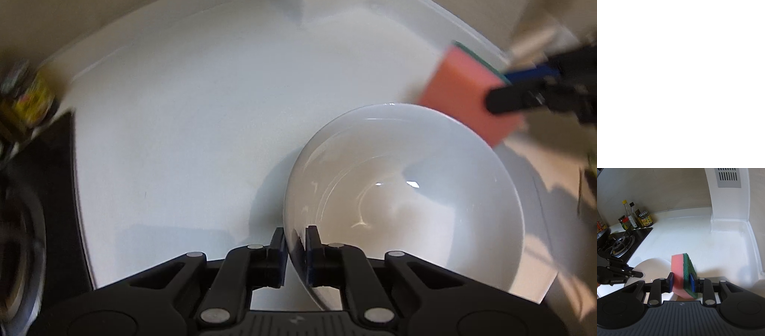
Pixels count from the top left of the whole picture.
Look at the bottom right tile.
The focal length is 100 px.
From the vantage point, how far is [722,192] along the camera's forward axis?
26.1 centimetres

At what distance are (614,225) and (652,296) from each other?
1.125 meters

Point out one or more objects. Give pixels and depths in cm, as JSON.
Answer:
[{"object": "pink foam sponge", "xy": [677, 273], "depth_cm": 13.9}, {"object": "black gas hob", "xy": [624, 244], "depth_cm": 45.0}]

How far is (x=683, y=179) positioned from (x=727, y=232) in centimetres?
33.2

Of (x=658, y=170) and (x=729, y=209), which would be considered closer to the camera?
(x=729, y=209)

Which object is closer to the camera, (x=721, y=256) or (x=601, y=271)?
(x=601, y=271)

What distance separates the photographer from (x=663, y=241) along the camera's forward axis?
435 mm

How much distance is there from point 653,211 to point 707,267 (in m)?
0.524

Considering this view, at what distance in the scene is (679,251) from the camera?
363 mm

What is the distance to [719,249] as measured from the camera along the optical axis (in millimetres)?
318

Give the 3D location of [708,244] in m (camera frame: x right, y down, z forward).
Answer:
(0.102, -0.028, 0.348)

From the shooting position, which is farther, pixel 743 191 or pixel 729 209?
pixel 729 209

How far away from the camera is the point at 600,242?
0.611m

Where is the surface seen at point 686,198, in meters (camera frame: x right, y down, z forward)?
(0.029, -0.286, 0.465)

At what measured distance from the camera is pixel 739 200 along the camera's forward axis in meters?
0.257

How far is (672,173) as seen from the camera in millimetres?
365

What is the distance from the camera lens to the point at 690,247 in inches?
14.33

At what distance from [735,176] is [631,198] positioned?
0.657 m
